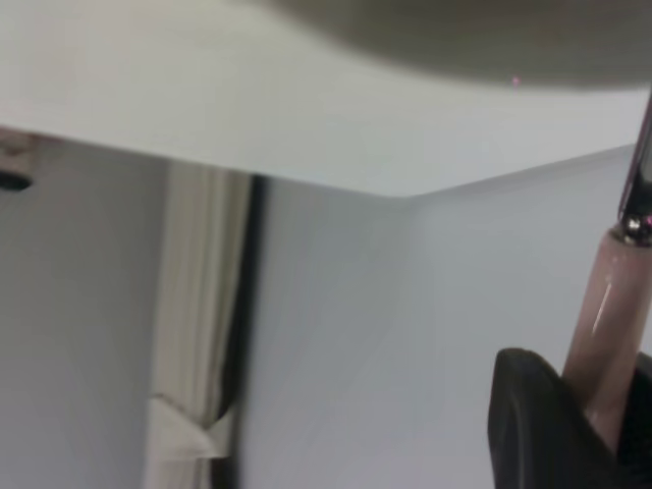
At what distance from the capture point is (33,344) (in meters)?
1.18

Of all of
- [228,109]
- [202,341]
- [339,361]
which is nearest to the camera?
[228,109]

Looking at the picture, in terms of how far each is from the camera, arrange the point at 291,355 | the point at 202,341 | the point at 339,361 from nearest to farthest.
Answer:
the point at 339,361, the point at 291,355, the point at 202,341

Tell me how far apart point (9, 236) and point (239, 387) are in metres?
0.50

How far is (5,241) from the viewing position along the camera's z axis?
1146 millimetres

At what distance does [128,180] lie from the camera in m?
1.23

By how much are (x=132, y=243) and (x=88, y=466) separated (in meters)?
0.45

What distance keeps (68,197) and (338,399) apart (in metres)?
0.71

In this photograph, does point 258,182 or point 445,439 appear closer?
point 445,439

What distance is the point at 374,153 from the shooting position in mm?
469

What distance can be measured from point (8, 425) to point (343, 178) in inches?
37.67

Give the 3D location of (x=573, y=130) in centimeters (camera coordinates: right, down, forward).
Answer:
(14.8, -7.5, 38.7)

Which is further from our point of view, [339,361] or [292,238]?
[292,238]

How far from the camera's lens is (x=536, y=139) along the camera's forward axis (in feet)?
1.34

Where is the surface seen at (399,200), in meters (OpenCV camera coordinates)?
(0.072, -0.056, 0.674)

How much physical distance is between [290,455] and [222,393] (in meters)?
0.23

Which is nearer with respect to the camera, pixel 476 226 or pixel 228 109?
pixel 228 109

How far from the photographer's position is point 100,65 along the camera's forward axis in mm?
362

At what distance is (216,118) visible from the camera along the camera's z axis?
427 mm

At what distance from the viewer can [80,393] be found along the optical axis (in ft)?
4.01

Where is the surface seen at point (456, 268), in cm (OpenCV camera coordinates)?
(11.5, 1.5, 57.9)

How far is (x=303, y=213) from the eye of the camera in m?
0.91

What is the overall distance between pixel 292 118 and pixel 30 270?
93.4 cm
